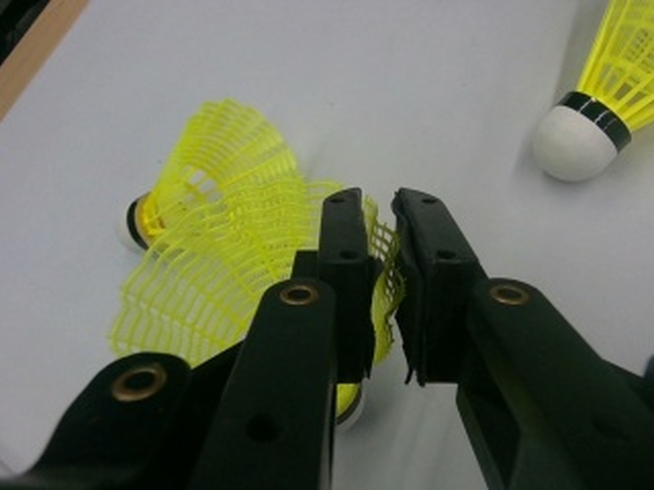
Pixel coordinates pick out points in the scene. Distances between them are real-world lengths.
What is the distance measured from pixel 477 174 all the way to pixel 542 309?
111 millimetres

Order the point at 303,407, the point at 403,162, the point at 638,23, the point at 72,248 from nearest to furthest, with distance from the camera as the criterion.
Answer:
the point at 303,407 → the point at 638,23 → the point at 403,162 → the point at 72,248

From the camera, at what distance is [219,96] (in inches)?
9.59

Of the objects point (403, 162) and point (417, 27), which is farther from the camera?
point (417, 27)

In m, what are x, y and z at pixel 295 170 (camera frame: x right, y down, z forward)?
(-0.014, -0.033, 0.195)

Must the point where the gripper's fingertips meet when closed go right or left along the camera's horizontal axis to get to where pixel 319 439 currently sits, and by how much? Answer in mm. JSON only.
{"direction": "left", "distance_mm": 16}

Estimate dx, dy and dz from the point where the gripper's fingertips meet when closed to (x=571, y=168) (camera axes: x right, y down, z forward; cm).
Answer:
(6.7, -2.8, 3.4)

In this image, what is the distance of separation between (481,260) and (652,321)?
5.6 cm

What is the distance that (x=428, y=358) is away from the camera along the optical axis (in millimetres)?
85

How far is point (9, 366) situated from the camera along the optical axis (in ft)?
0.71

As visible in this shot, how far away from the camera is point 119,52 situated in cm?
29.6

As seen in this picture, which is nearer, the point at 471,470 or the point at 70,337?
the point at 471,470

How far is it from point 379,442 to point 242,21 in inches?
9.45

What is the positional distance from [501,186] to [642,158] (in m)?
0.05

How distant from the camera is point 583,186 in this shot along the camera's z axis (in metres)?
0.16

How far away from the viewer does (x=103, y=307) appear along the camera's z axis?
0.695 ft

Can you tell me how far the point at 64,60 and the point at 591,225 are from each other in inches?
13.44

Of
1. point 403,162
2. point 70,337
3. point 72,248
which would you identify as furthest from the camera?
point 72,248

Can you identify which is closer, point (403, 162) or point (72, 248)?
point (403, 162)

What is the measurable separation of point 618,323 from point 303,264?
0.355 feet

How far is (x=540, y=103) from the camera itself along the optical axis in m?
0.17

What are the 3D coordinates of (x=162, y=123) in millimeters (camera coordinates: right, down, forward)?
(-91, -68, 251)

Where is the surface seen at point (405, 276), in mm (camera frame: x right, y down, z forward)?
(16, 7, 92)

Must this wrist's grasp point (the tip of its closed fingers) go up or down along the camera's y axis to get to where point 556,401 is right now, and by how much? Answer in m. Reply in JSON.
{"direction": "down", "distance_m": 0.017}

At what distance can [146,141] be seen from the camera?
24.9 cm

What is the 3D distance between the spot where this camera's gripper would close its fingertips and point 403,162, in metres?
0.09

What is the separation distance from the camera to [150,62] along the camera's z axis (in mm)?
279
